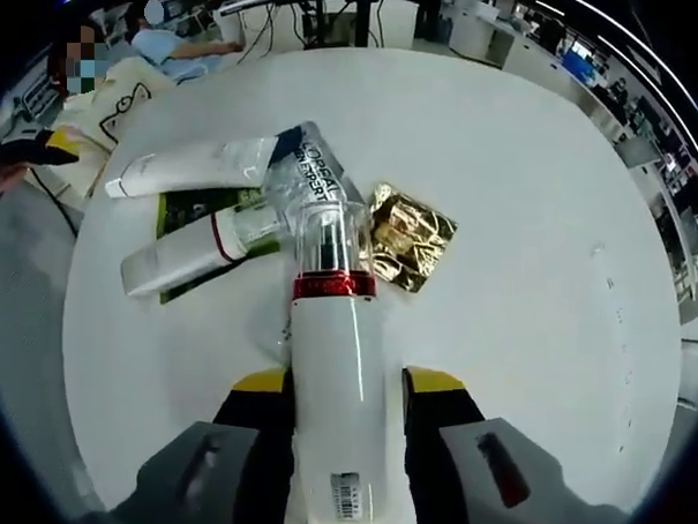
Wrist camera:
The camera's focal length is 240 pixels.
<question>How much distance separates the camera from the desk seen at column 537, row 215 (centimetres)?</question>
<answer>17.6</answer>
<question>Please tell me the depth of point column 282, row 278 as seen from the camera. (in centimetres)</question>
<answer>14.4</answer>
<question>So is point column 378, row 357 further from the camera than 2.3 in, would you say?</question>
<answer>Yes.</answer>
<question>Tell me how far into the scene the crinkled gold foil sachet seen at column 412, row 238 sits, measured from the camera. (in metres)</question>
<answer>0.155</answer>
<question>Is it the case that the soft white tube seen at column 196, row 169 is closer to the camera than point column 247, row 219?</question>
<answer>No.</answer>
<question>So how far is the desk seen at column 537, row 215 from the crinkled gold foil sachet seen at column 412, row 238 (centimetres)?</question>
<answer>13.9</answer>
